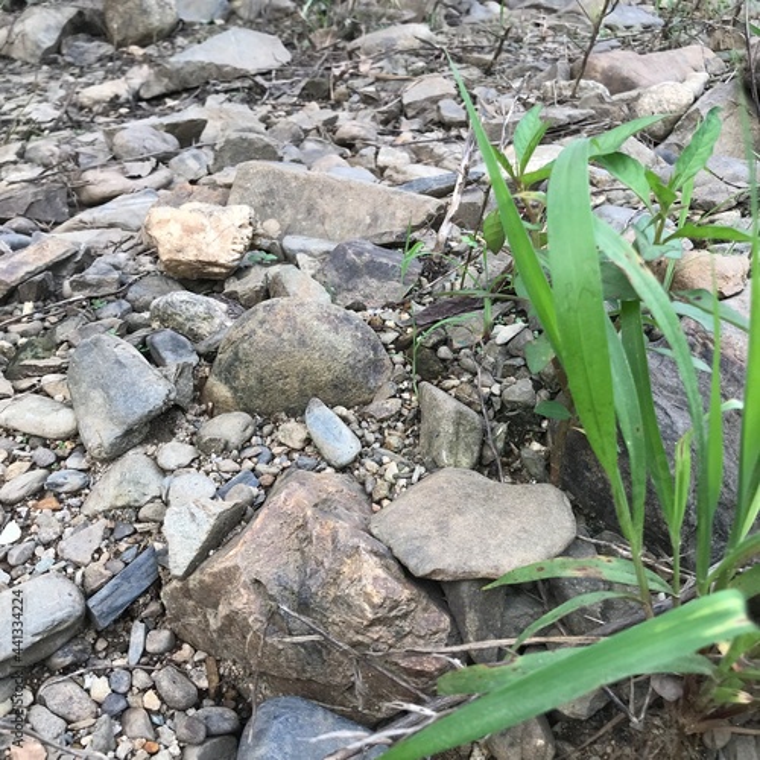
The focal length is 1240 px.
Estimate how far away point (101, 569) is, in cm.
87.1
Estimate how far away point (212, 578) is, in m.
0.84
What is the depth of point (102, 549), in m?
0.89
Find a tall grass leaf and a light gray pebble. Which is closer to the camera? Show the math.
Tall grass leaf: pixel (581, 301), depth ~ 67.8 cm
Light gray pebble: pixel (67, 701), depth ~ 81.8 cm
Comparison: 67.8 < 81.8
Closer: tall grass leaf
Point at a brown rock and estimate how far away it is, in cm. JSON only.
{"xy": [321, 599], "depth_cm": 81.1}
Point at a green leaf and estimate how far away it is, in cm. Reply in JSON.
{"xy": [581, 570], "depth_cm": 73.6}
